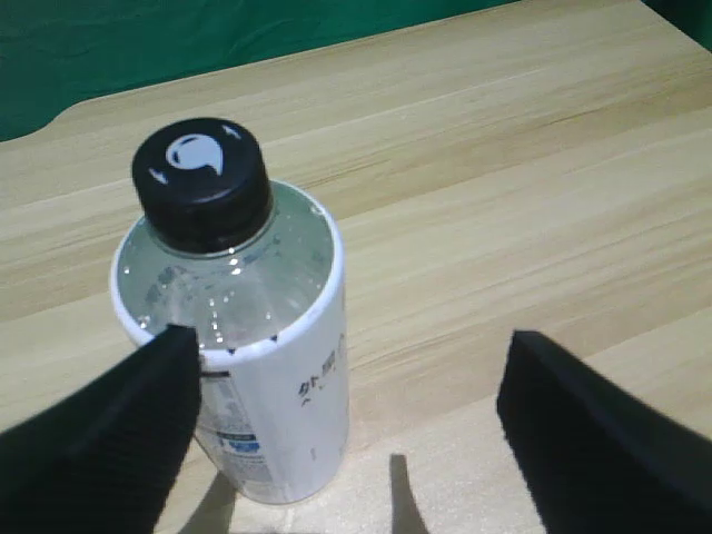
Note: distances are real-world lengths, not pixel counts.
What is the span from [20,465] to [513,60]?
470mm

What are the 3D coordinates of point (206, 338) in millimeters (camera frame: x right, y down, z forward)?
(-36, 23, 134)

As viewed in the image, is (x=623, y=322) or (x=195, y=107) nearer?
(x=623, y=322)

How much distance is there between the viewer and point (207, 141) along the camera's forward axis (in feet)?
0.411

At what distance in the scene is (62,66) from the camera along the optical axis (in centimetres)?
72.6

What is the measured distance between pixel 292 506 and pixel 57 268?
203 mm

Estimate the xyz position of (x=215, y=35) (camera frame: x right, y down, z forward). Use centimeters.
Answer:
(-19.1, -29.3, 76.0)

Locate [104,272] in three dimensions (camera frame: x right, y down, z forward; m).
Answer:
(-0.151, 0.015, 0.334)

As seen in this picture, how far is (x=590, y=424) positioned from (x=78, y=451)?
0.073 meters

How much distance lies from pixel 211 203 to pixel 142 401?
0.144 feet

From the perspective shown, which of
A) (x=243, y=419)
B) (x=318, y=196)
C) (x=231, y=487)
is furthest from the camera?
(x=318, y=196)

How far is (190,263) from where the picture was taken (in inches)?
5.16

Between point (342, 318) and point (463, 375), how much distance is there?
148mm

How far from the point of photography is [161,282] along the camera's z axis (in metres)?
0.137

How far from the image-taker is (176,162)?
12.2 centimetres

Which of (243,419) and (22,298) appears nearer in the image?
(243,419)

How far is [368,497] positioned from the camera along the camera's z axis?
0.836 feet

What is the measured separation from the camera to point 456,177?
380 mm

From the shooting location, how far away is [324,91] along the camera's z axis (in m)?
0.441

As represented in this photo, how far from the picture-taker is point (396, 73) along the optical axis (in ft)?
1.491

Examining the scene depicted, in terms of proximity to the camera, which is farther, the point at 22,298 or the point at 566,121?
the point at 566,121

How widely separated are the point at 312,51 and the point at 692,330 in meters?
0.353

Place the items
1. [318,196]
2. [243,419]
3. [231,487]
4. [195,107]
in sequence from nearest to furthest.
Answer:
[243,419] < [231,487] < [318,196] < [195,107]
